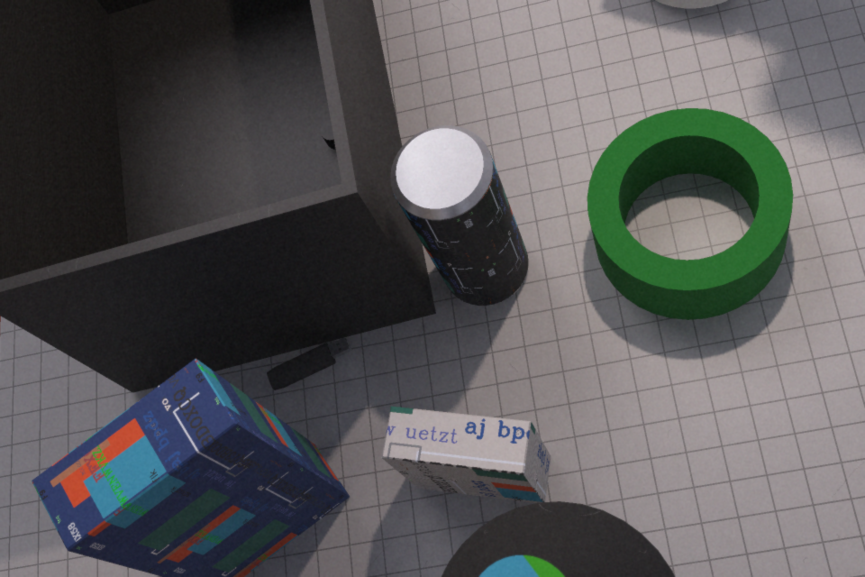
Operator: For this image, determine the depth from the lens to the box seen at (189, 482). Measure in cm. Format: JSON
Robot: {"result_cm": 50.6}
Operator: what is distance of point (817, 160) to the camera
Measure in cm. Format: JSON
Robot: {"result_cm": 65.7}
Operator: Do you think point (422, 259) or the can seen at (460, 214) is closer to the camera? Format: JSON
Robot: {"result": "can seen at (460, 214)"}
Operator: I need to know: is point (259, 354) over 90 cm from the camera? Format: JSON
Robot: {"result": false}
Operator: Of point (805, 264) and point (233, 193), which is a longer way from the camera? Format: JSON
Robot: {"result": "point (233, 193)"}
